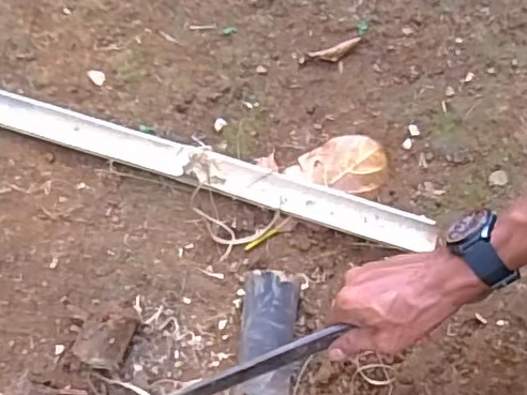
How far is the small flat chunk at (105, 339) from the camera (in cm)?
58.8
